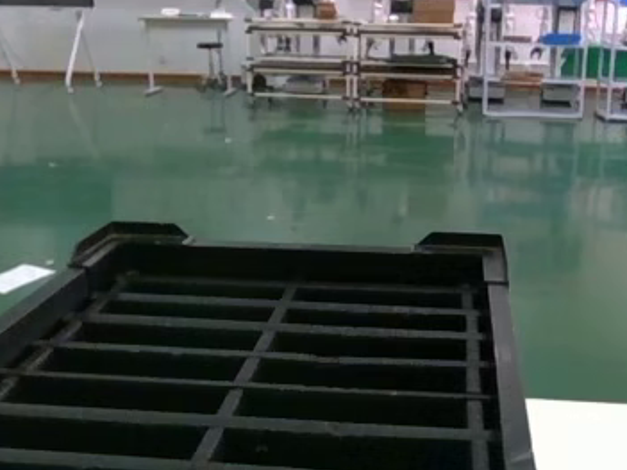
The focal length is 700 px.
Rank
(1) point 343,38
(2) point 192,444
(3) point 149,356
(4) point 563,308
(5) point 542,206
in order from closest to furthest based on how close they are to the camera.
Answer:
1. (2) point 192,444
2. (3) point 149,356
3. (4) point 563,308
4. (5) point 542,206
5. (1) point 343,38

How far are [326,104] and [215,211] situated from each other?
3.386 meters

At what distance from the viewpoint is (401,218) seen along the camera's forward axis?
354.1 centimetres

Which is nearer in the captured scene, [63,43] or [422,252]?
[422,252]

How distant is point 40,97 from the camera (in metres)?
7.004

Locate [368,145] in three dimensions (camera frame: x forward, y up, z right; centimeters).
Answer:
(508.5, 64.9, 41.0)

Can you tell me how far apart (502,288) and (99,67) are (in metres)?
7.797

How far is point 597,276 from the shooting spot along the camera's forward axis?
2.847 metres

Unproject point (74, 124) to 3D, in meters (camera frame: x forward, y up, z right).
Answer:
(5.811, 0.882, -1.882)

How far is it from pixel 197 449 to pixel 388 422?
4.21 inches

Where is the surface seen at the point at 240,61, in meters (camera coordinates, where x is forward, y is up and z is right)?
(7.174, 1.746, -0.720)

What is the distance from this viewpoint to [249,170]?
4424 millimetres

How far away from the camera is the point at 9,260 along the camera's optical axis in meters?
3.049

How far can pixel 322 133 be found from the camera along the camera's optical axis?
5488 mm

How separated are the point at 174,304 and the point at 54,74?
7.872 m

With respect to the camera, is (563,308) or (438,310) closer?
(438,310)

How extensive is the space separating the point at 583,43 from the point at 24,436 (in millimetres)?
6207

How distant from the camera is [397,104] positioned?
6.617m

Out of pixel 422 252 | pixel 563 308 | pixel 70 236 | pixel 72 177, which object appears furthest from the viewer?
pixel 72 177

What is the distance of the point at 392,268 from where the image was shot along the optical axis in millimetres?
572

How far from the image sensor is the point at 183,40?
724.2 cm

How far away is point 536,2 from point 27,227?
15.119ft

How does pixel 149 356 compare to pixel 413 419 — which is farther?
pixel 149 356
